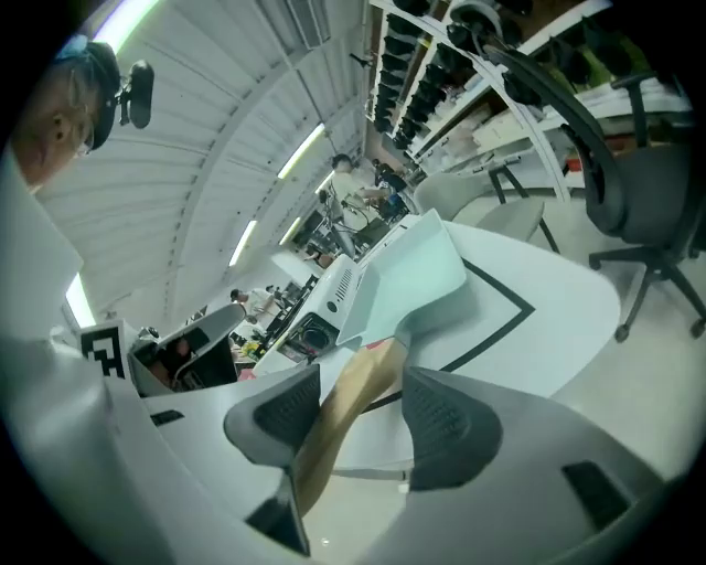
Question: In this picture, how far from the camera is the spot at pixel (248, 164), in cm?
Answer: Roughly 222.8 centimeters

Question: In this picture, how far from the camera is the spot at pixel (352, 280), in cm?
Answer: Roughly 40.9 centimeters

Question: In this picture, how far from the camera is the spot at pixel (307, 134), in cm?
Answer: Roughly 279.6 centimeters

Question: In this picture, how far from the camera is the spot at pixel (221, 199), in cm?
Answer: Roughly 224.3 centimeters

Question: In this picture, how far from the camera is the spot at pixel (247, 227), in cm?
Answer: Roughly 304.9 centimeters

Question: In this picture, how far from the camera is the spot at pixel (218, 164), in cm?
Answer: Roughly 149.5 centimeters

